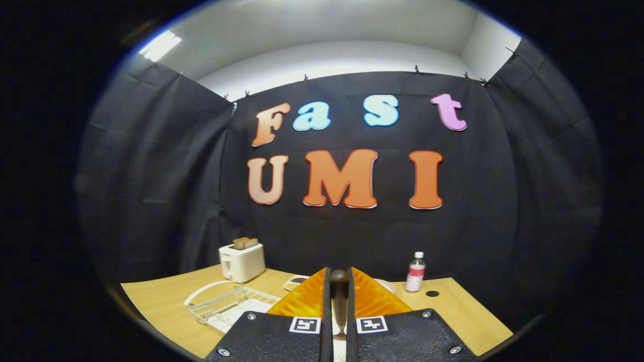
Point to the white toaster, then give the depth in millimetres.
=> column 242, row 261, 565 mm
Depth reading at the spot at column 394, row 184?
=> 728 mm
